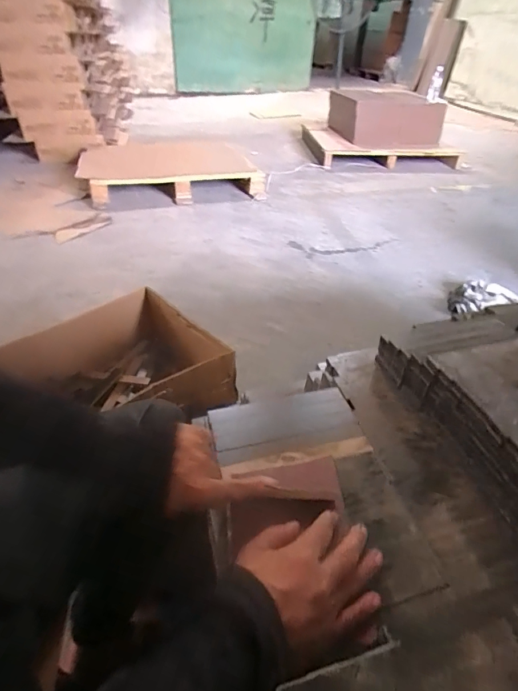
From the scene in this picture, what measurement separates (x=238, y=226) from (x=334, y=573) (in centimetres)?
195.8

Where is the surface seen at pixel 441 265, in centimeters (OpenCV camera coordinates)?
(89.2, -39.1, 188.8)

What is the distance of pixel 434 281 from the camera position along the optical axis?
5.903 feet

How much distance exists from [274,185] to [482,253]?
1.382 metres

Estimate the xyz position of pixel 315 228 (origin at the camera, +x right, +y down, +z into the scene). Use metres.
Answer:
(0.322, -0.665, 2.196)

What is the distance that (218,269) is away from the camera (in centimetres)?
175.8

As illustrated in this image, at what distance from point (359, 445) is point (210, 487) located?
19.5 centimetres

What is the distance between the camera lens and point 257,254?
1853mm

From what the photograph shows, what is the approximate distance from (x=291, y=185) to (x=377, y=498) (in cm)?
265.7

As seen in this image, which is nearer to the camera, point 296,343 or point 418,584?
point 418,584

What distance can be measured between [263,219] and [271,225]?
0.092 meters

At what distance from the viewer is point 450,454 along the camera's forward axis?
439mm

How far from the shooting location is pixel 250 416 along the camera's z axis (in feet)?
1.584

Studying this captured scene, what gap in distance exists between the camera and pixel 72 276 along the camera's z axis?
5.723ft

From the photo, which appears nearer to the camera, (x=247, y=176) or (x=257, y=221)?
(x=257, y=221)

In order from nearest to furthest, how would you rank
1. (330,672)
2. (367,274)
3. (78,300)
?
(330,672) < (78,300) < (367,274)

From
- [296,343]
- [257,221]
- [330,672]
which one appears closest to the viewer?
[330,672]

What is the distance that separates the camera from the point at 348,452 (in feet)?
1.439

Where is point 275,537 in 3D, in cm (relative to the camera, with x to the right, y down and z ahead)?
(1.4, 16.6, 33.5)

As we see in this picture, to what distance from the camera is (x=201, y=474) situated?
33.6 cm

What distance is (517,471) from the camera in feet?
1.204

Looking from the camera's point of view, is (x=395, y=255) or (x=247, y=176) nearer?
(x=395, y=255)

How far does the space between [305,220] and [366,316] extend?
1005 millimetres
